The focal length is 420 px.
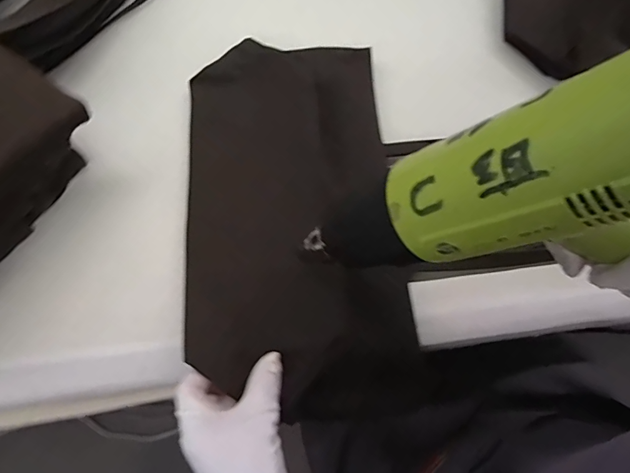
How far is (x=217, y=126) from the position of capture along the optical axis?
0.458 meters

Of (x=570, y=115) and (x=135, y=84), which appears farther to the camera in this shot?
(x=135, y=84)

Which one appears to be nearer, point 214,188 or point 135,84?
point 214,188

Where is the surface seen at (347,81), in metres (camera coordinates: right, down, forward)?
(0.037, -0.175, 0.480)

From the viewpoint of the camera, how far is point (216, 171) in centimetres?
43.8

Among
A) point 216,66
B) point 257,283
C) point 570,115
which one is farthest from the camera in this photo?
point 216,66

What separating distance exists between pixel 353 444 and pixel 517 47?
20.63 inches

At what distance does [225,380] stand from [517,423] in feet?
0.990

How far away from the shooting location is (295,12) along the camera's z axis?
0.618 m

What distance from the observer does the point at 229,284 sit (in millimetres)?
371

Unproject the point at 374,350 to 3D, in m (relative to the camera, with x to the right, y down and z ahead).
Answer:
(0.054, 0.102, 0.382)

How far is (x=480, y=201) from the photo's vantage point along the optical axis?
21.3cm

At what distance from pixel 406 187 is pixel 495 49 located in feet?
1.390

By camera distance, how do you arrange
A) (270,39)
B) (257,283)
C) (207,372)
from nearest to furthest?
(207,372) < (257,283) < (270,39)

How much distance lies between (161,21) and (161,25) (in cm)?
1.1

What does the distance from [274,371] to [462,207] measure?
0.661 ft

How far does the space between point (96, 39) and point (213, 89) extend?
0.188 m

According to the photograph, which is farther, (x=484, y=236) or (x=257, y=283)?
(x=257, y=283)

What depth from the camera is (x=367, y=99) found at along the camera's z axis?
1.589ft

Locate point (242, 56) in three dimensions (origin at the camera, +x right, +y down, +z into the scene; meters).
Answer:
(-0.083, -0.204, 0.481)

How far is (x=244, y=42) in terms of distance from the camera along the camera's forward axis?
0.489 m

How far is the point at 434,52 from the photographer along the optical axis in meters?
0.601

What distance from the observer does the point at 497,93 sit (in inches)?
23.21
